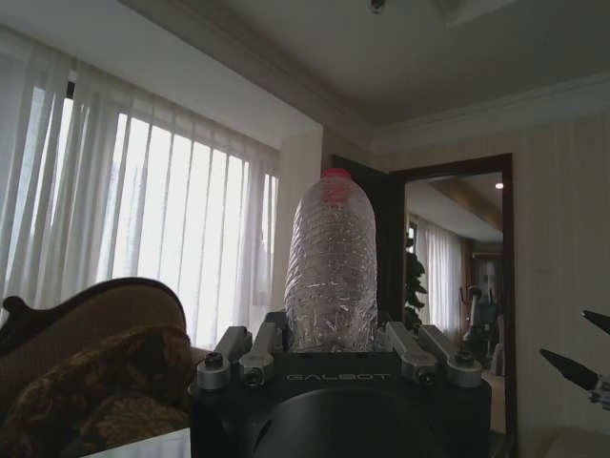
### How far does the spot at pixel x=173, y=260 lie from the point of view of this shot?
274 centimeters.

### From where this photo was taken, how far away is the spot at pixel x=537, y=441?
224 centimeters.

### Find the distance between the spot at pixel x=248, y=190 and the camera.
334 centimeters.

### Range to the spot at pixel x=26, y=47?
206 centimeters.

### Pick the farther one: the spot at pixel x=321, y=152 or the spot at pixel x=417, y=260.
The spot at pixel x=417, y=260.

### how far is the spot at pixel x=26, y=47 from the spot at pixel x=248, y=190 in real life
177 centimeters.

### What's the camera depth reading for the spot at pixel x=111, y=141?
244 centimeters.

